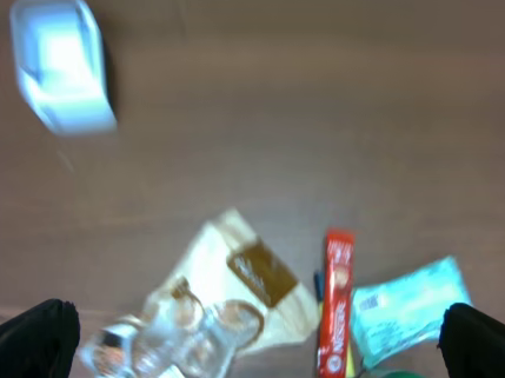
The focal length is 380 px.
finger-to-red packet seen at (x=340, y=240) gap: 34.8 cm
